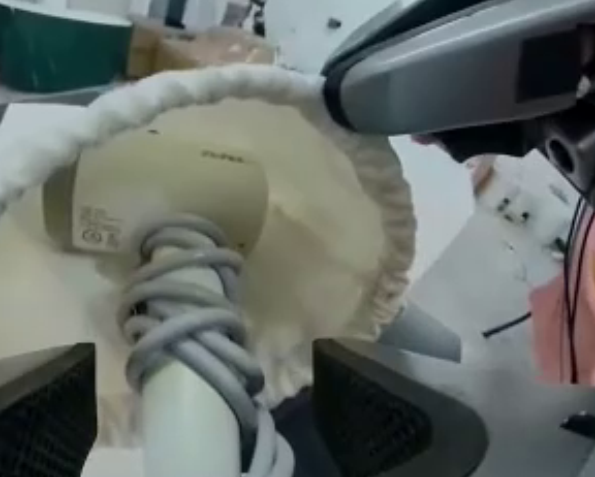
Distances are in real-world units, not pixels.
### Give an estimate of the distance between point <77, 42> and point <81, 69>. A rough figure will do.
I get 0.2 meters.

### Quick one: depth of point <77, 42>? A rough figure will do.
The camera is 1.5 meters from point <77, 42>.

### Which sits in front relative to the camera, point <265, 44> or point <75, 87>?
Point <75, 87> is closest.

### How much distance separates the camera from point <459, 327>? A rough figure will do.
The depth is 1.7 meters.

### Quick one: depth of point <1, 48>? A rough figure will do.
Around 1.2 meters.

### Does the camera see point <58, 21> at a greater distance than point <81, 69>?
nope

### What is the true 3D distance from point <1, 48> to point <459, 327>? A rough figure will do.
About 3.2 meters apart.

